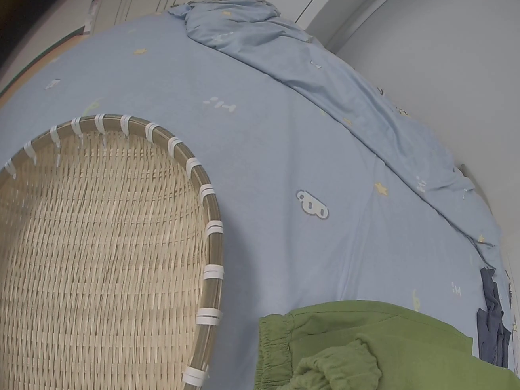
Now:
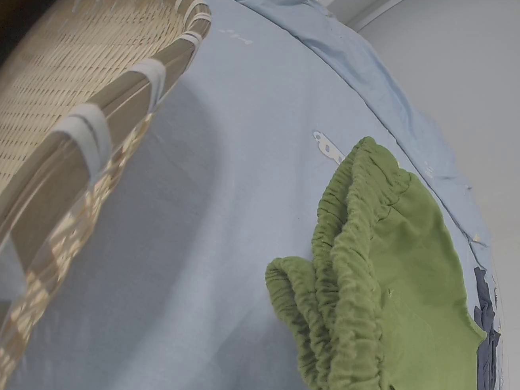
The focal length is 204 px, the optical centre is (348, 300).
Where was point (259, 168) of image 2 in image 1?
[256, 246]
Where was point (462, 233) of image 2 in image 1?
[465, 236]
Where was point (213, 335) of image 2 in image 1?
[240, 365]
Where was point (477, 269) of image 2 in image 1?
[484, 270]
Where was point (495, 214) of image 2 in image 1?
[507, 207]
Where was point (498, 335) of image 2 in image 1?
[508, 333]
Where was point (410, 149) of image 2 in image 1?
[400, 168]
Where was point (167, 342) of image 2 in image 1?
[214, 372]
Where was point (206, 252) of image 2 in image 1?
[230, 317]
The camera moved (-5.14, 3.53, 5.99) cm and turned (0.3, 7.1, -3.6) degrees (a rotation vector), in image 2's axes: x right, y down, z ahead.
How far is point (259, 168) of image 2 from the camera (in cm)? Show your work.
Match in image 1: (256, 246)
Lens distortion: too large to triangulate
Depth by eye ~ 12.8 cm
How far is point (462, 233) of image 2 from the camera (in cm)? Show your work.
Match in image 1: (465, 236)
Lens distortion: too large to triangulate
Depth by eye ~ 64.2 cm
